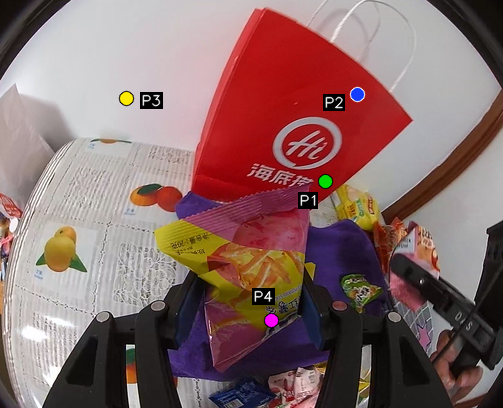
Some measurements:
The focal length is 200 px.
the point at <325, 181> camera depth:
285mm
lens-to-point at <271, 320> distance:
88mm
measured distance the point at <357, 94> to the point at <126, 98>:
329mm
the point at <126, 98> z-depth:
241mm
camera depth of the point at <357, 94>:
161mm
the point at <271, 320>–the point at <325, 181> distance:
243mm
